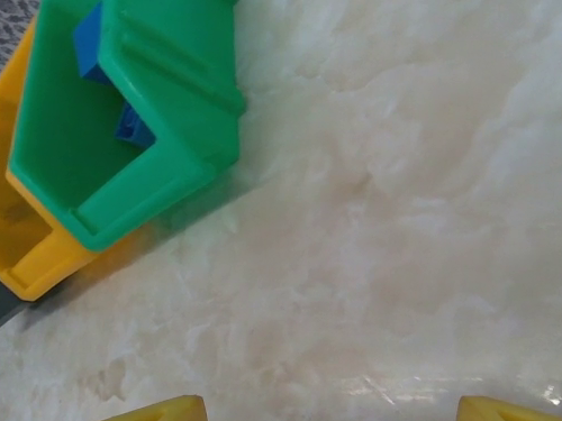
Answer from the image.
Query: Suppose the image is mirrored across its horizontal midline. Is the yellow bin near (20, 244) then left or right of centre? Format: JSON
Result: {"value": "left"}
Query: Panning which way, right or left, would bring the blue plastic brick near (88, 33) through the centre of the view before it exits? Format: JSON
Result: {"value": "left"}
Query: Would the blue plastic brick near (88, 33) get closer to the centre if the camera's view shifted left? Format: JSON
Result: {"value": "yes"}
